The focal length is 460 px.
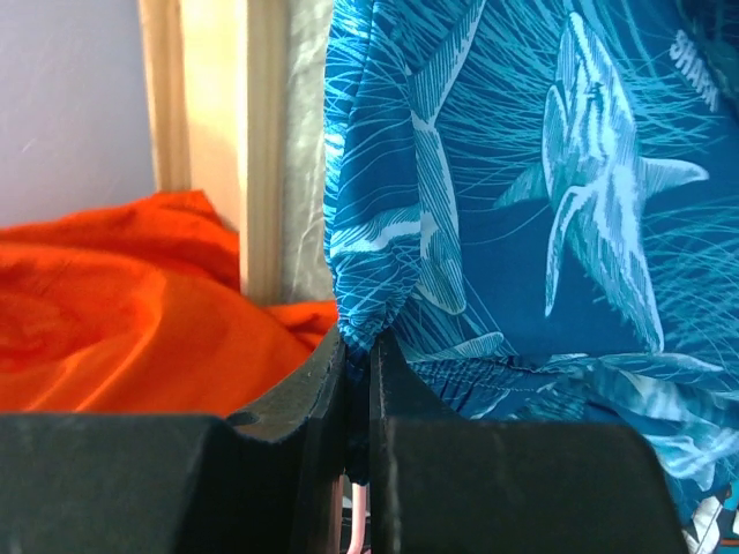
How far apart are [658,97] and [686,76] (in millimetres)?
14

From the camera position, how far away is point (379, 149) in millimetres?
126

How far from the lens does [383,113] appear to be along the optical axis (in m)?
0.13

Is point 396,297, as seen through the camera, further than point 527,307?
No

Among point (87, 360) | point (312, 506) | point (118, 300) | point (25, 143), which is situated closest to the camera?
point (312, 506)

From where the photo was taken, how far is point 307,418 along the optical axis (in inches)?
2.81

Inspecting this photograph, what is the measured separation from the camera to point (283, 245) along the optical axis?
22.91 inches

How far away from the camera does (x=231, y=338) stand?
19.76 inches

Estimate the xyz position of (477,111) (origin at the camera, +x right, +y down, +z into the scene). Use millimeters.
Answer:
(38, -63, 175)

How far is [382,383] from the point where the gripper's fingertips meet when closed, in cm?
5.9

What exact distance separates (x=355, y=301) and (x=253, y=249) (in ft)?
1.50

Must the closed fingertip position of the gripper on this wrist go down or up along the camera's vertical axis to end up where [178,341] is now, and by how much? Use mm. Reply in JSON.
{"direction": "down", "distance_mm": 49}

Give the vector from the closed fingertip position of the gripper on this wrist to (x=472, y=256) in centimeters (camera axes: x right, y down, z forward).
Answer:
(4.2, -2.5, 2.9)

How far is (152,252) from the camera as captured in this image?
0.63 m

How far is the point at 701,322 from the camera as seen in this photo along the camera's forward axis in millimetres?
197

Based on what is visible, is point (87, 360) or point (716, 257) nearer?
point (716, 257)

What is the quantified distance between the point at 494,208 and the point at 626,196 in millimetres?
60

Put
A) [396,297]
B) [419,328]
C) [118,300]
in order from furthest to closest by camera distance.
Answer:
[118,300] → [419,328] → [396,297]

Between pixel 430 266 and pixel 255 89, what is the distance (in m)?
0.40

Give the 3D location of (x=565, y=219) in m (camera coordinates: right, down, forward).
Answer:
(0.078, -0.023, 0.189)

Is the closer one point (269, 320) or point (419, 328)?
point (419, 328)

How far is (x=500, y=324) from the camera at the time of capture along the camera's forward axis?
18.2 centimetres

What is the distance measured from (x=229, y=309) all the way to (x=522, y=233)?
16.85 inches

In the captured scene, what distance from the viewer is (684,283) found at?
0.641ft

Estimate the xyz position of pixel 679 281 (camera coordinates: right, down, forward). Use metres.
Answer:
(0.131, 0.003, 0.196)

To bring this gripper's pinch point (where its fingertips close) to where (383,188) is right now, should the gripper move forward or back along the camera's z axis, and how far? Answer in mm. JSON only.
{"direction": "back", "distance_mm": 23}

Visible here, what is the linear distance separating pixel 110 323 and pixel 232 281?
160 millimetres
